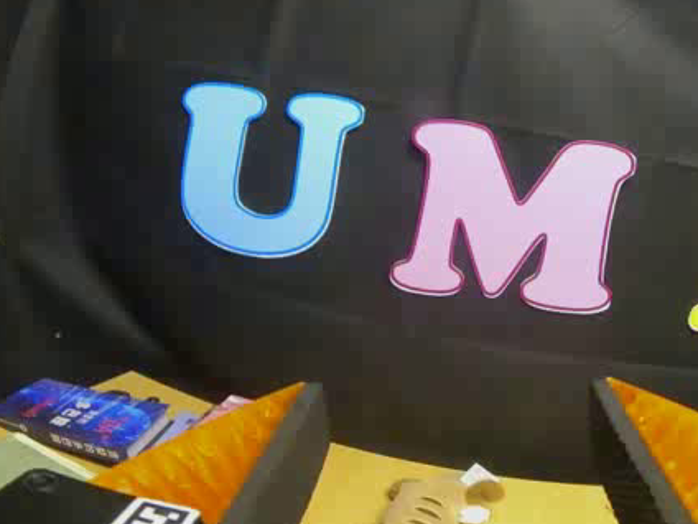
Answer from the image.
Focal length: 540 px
### Please tell me whether point column 139, row 35 or point column 478, row 221 is farther from the camera.
point column 139, row 35

### Estimate depth: point column 40, row 147.
105.1cm

### Depth of point column 22, row 111 from the viewer?
103.5cm

### How far from the camera would you say point column 392, row 211 is?
84.8cm

### Is the separation between point column 390, row 37 and the camera under 160cm?
yes

### Point column 22, row 111 is how far from point column 392, row 211?
89.8cm

### Estimate the camera's range to point column 320, row 200.
87.8cm

